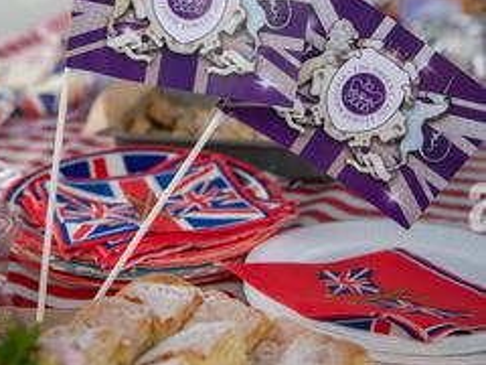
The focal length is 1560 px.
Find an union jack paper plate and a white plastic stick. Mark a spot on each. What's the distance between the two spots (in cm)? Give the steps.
Union jack paper plate: pixel (126, 197), depth ≈ 129.7 cm
White plastic stick: pixel (53, 195), depth ≈ 107.9 cm
Offset across the image ≈ 5.4 cm
Depth offset = 129.7 - 107.9 = 21.8 cm
Total distance = √(offset across the image² + depth offset²) = √(5.4² + 21.8²) = 22.5 cm
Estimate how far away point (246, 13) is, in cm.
106.6
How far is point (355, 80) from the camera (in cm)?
106.5
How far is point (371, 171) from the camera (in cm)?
107.3
